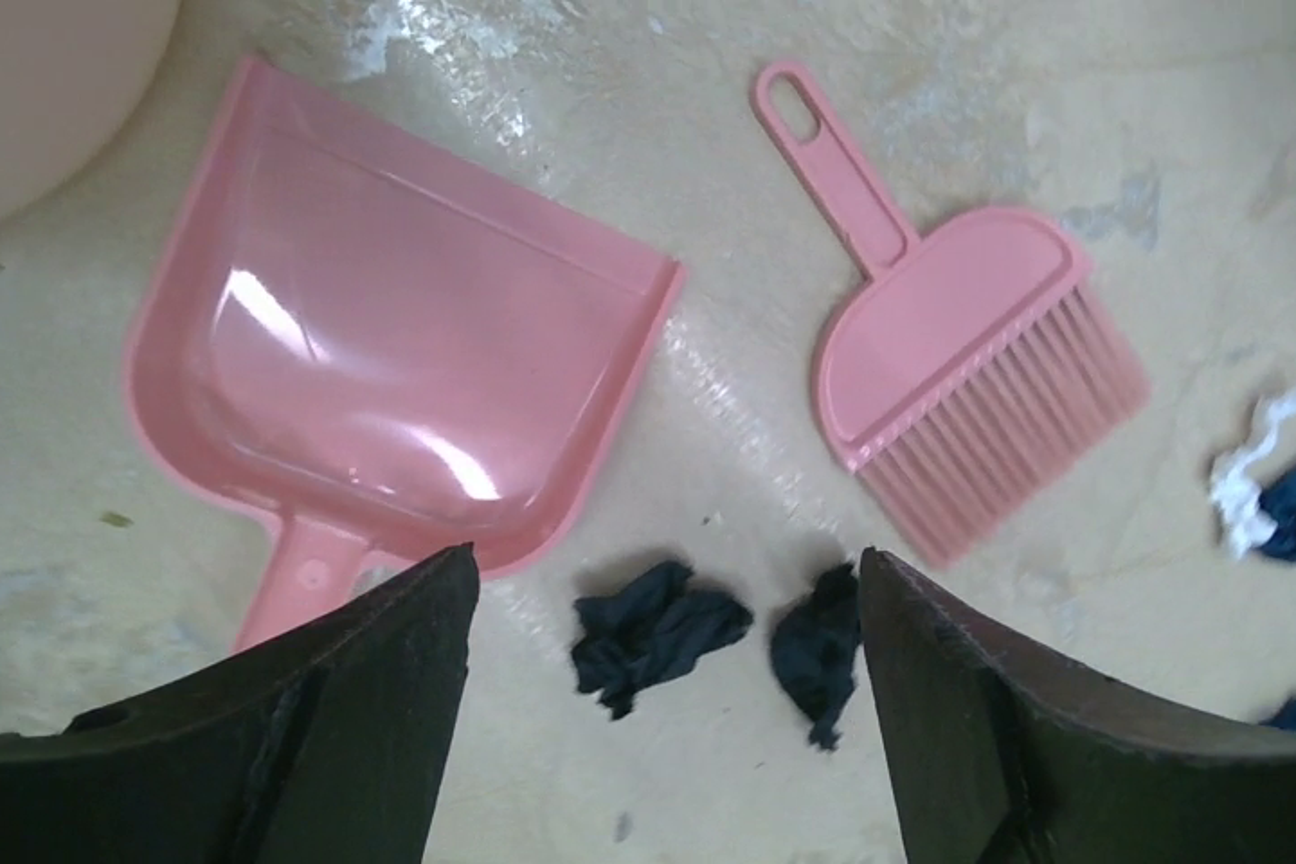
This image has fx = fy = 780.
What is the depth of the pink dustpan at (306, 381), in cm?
23.9
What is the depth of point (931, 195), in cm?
28.2
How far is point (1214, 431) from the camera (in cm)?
33.2
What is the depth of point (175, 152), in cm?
23.2
